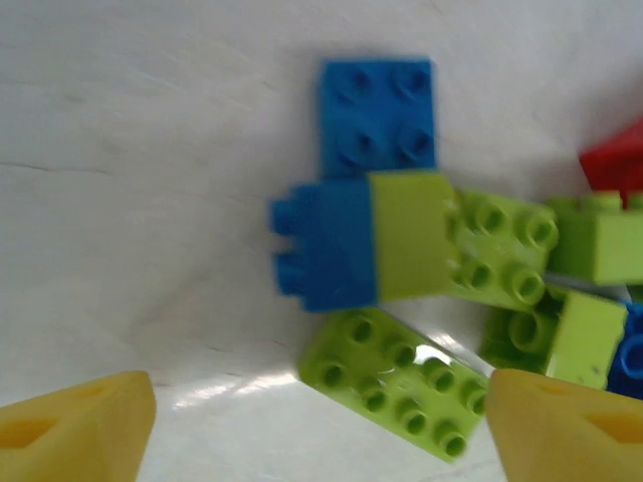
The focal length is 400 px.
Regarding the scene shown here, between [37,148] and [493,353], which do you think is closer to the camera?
[37,148]

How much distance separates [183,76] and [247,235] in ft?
0.17

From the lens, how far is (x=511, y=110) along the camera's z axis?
0.13 meters

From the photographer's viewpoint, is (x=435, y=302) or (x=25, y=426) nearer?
(x=25, y=426)

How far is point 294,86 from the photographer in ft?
0.40

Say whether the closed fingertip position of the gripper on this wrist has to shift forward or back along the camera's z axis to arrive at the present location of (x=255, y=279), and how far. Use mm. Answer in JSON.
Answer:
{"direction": "forward", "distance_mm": 32}

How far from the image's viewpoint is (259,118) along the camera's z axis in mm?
120

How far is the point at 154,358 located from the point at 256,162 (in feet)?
0.23

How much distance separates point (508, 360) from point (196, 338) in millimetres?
101

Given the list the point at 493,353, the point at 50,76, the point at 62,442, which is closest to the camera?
the point at 62,442

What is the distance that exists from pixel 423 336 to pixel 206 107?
0.329 feet

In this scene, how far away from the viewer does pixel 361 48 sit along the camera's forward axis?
0.12 m

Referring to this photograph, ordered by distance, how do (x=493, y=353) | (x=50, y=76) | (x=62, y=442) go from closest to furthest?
(x=62, y=442), (x=50, y=76), (x=493, y=353)

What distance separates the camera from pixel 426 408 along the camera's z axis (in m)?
0.13

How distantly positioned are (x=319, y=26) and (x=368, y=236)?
2.74 inches

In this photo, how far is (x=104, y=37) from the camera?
11.1 cm

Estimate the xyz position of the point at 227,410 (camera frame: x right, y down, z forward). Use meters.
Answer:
(-0.029, 0.055, 0.128)

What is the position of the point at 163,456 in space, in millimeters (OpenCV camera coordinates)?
(-49, 69, 126)

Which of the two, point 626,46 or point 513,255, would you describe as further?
point 626,46

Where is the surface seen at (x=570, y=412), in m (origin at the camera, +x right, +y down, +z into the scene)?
(0.045, 0.030, 0.068)

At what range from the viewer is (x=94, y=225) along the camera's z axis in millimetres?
116

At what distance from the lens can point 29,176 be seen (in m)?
0.11

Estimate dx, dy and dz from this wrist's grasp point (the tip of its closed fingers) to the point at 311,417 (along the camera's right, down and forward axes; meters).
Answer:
(-0.002, 0.024, 0.040)

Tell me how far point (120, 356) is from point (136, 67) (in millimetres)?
86

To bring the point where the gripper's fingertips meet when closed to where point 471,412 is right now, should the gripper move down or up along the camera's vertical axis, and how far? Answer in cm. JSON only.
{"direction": "down", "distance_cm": 2.0}

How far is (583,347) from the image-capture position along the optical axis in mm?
112

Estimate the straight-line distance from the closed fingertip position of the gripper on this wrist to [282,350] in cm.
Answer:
3.7
